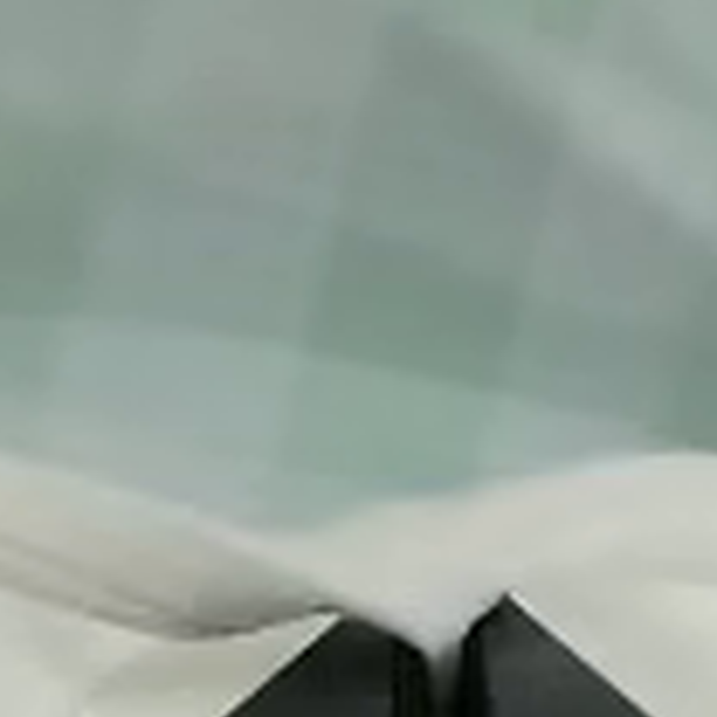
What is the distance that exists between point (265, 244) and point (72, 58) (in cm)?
4.1

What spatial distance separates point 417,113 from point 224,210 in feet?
0.124

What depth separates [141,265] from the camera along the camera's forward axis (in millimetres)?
248

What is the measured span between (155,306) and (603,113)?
0.090m

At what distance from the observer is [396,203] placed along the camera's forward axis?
0.269 metres

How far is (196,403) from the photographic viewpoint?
0.255 meters

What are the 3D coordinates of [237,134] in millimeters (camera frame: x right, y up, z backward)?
(-18, 34, -254)

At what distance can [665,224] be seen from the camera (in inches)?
11.72

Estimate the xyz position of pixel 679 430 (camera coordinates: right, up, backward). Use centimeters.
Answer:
(5.9, -1.3, -30.5)

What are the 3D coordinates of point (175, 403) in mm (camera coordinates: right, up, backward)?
(-28, -7, -253)

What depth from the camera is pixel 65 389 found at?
0.802 ft

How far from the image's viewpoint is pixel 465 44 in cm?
27.3

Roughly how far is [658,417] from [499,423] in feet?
0.116

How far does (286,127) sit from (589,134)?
0.059m

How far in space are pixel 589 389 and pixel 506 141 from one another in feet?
0.155

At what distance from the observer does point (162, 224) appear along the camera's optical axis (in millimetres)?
249

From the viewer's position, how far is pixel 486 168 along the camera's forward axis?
277 mm

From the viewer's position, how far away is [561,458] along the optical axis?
0.292 metres
